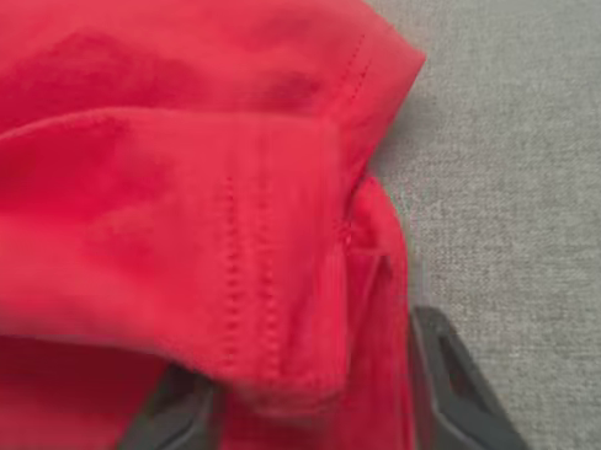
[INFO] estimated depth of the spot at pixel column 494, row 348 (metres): 0.13
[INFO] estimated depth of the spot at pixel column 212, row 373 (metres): 0.09
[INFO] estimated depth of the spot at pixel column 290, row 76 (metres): 0.16
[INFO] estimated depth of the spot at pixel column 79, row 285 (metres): 0.10
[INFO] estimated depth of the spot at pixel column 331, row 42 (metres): 0.17
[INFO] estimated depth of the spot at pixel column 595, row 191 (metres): 0.14
